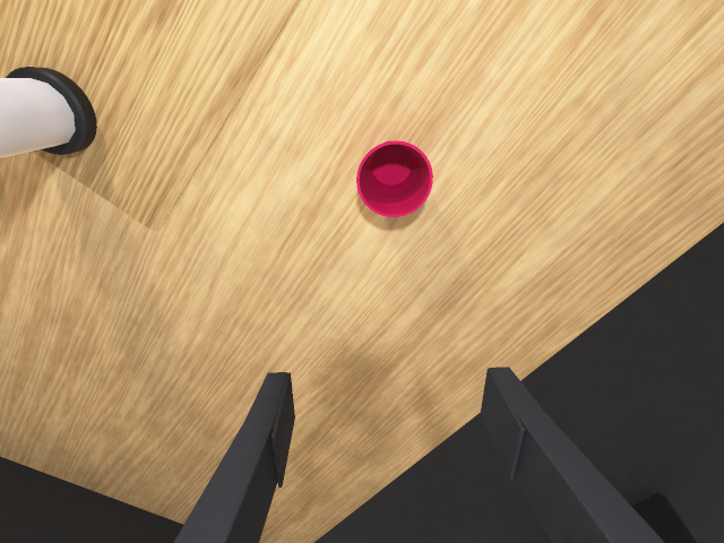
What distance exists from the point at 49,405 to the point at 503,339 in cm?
80.8

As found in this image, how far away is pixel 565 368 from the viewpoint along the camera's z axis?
152.2 centimetres

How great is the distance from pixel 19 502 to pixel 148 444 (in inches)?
11.08

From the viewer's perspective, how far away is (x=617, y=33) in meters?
0.362

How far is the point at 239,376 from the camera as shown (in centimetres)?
60.4

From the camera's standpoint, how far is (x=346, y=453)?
689 mm

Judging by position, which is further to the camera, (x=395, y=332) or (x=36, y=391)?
(x=36, y=391)

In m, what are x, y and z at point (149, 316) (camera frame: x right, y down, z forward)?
(-0.326, 0.069, 0.551)

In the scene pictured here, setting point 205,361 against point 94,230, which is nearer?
point 94,230

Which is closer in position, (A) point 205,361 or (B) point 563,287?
(B) point 563,287

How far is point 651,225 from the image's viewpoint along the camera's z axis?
0.455m

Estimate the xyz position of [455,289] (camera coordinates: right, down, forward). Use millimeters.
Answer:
(132, 25, 509)

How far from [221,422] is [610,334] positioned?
1.468 meters

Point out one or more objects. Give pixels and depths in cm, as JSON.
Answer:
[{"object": "cup", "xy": [394, 179], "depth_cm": 43.5}]

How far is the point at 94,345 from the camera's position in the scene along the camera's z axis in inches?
22.98

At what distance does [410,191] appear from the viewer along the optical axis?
40.4 centimetres

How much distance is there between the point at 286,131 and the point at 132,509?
894mm

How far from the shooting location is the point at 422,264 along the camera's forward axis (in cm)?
49.2
